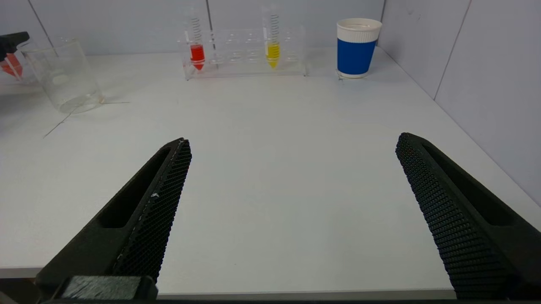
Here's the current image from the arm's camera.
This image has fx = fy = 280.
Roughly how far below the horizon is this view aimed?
38°
